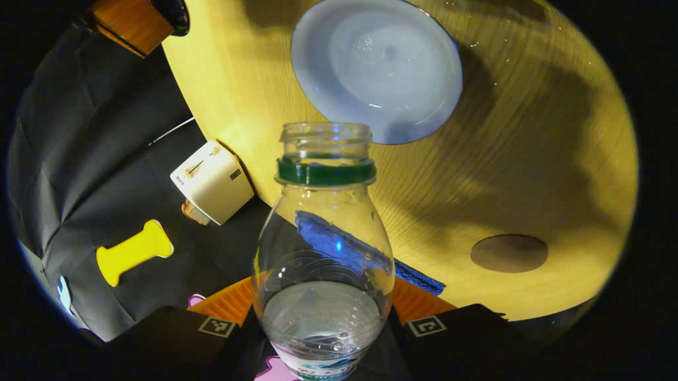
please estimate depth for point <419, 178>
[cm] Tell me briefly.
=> Point <419, 178> has a depth from the camera of 19.2cm.
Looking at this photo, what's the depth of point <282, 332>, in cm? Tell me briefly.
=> Looking through the camera, point <282, 332> is about 6.7cm away.
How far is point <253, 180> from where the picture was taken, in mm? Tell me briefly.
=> The camera sees point <253, 180> at a depth of 506mm.
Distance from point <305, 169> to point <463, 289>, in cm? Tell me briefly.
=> A string stretched from point <463, 289> to point <305, 169> would measure 40.8cm.
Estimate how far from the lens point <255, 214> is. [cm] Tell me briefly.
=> The distance from the camera to point <255, 214> is 57.3cm.
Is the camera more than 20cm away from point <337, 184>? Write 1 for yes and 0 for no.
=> 0
